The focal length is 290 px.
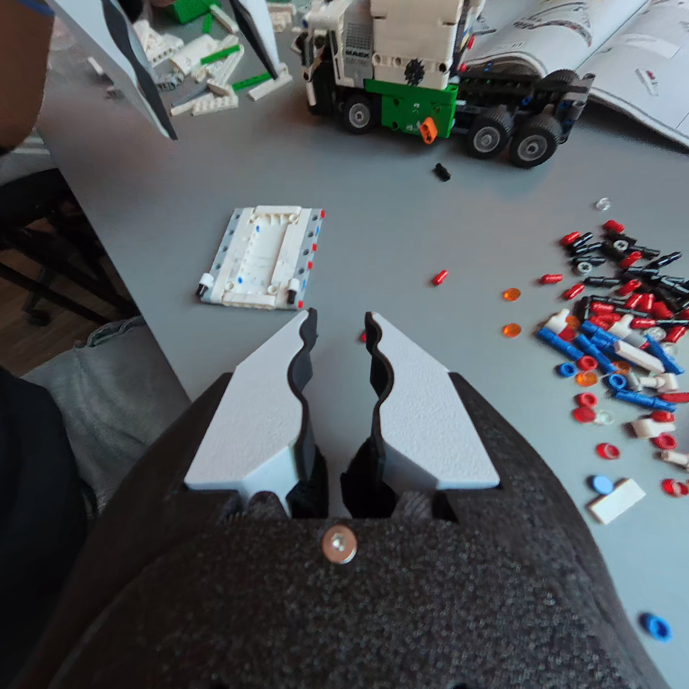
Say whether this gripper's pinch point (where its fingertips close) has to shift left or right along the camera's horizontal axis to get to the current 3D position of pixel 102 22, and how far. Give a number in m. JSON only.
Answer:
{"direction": "left", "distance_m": 0.105}

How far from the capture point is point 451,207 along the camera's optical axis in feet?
0.705

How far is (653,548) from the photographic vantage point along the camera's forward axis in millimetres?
126

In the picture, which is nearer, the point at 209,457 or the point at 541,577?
the point at 541,577

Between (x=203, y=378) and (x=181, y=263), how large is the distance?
102mm

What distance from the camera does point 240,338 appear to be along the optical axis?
19.4 cm

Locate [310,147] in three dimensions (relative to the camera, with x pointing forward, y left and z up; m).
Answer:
(0.263, 0.031, 0.179)

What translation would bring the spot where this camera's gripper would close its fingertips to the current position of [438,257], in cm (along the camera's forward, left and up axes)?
(4.7, -6.6, 4.5)

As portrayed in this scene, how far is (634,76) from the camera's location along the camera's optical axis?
220 mm

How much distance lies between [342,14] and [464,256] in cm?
18.5

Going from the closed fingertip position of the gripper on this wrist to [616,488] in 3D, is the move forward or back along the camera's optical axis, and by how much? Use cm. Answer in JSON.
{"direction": "back", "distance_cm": 1.9}

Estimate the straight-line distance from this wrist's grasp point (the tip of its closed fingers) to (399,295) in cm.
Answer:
5.7

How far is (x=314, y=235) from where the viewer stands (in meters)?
0.212

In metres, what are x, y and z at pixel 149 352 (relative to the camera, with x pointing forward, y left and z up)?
(0.339, 0.229, -0.009)

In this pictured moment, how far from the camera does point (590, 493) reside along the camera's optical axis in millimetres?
137

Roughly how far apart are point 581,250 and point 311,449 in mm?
208

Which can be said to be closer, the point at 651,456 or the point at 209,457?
the point at 209,457

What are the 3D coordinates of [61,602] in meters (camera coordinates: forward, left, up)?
(0.046, 0.045, -0.041)

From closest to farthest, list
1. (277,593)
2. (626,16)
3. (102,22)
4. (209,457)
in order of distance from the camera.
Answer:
(277,593) → (209,457) → (102,22) → (626,16)

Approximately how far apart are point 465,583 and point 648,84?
0.358m

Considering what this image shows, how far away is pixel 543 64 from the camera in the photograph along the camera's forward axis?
23.0 cm

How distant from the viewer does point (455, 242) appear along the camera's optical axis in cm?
20.3

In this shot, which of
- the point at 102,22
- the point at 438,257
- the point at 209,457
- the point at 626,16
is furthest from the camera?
the point at 626,16

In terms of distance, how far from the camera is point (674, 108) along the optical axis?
212 millimetres

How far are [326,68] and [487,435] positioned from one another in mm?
293

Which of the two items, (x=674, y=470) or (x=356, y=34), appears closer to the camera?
(x=674, y=470)

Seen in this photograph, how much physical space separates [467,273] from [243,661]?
0.660 feet
